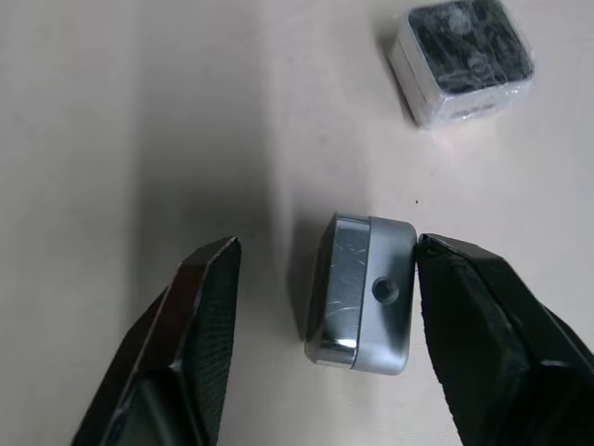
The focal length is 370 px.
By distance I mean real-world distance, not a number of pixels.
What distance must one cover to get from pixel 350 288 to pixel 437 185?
2.71 inches

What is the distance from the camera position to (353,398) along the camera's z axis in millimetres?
112

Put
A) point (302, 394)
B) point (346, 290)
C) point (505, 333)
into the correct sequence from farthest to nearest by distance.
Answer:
point (302, 394), point (346, 290), point (505, 333)

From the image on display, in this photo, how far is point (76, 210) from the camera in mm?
126

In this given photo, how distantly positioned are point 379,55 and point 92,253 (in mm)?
133

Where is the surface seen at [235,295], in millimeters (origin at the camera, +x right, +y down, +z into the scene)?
(-16, 20, 100)

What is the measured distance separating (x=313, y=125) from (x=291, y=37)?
4.3 cm

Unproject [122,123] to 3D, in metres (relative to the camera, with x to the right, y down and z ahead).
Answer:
(-0.063, -0.036, 0.136)

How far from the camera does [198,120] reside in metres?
0.14

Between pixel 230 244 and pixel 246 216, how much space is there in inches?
1.31

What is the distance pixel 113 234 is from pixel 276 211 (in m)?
0.06

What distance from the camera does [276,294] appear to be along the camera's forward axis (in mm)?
119

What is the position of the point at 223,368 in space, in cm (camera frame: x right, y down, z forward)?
(-1.5, 3.2, 7.9)

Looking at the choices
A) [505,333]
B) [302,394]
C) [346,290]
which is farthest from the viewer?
[302,394]

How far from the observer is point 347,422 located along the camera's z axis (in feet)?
0.36

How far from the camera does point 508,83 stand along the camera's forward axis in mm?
126

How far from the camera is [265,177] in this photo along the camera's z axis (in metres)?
0.13

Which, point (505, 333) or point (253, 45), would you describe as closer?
point (505, 333)

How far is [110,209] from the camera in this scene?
127mm

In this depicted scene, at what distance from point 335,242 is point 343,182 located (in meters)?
0.05

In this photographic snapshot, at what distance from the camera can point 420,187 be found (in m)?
0.14

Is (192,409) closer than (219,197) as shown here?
Yes

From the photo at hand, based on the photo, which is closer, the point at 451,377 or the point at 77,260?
the point at 451,377
